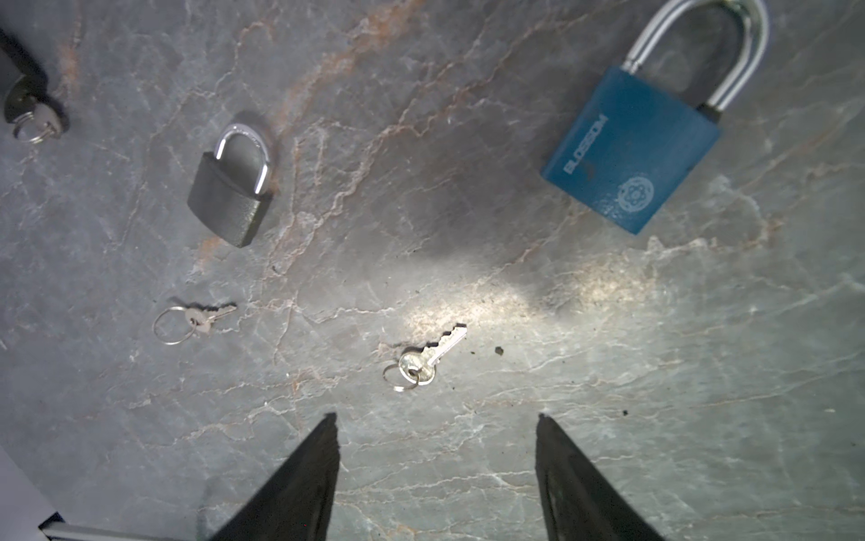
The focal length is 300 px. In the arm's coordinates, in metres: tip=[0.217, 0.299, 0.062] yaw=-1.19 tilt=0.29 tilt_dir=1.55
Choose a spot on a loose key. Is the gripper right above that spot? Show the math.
Loose key: at (429, 359)
Spot straight below the gripper: (463, 335)
Offset right in the picture ≈ -0.017 m
Offset up in the picture ≈ -0.015 m
Picture right, in the arm's axes = (cos(yaw), sin(yaw)) = (cos(-1.19), sin(-1.19)) = (0.372, -0.928)
Picture up, in the arm's axes = (-sin(yaw), cos(yaw)) = (0.928, 0.372)
Move = offset right × picture right + offset up × picture up = -0.017 × (0.372, -0.928) + (-0.015) × (0.928, 0.372) = (-0.020, 0.010) m
New position = tip + move = (0.217, 0.299) + (-0.020, 0.010) = (0.197, 0.309) m
Distance to move = √((-0.020)² + 0.010²) = 0.022 m
Lined up (within 0.02 m)? 0.022 ≥ 0.02, so no
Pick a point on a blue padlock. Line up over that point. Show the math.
Blue padlock: at (631, 149)
Spot straight below the gripper: (463, 335)
Offset right in the picture ≈ 0.051 m
Offset up in the picture ≈ 0.077 m
Picture right, in the arm's axes = (cos(yaw), sin(yaw)) = (cos(-1.19), sin(-1.19)) = (0.372, -0.928)
Picture up, in the arm's axes = (-sin(yaw), cos(yaw)) = (0.928, 0.372)
Move = offset right × picture right + offset up × picture up = 0.051 × (0.372, -0.928) + 0.077 × (0.928, 0.372) = (0.090, -0.019) m
New position = tip + move = (0.217, 0.299) + (0.090, -0.019) = (0.307, 0.280) m
Distance to move = √(0.090² + (-0.019)²) = 0.092 m
Already lined up (within 0.02 m)? 0.092 ≥ 0.02, so no
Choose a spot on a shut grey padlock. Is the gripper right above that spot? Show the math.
Shut grey padlock: at (230, 197)
Spot straight below the gripper: (463, 335)
Offset right in the picture ≈ -0.104 m
Offset up in the picture ≈ 0.059 m
Picture right, in the arm's axes = (cos(yaw), sin(yaw)) = (cos(-1.19), sin(-1.19)) = (0.372, -0.928)
Picture up, in the arm's axes = (-sin(yaw), cos(yaw)) = (0.928, 0.372)
Move = offset right × picture right + offset up × picture up = -0.104 × (0.372, -0.928) + 0.059 × (0.928, 0.372) = (0.016, 0.118) m
New position = tip + move = (0.217, 0.299) + (0.016, 0.118) = (0.233, 0.417) m
Distance to move = √(0.016² + 0.118²) = 0.119 m
Lined up (within 0.02 m)? 0.119 ≥ 0.02, so no
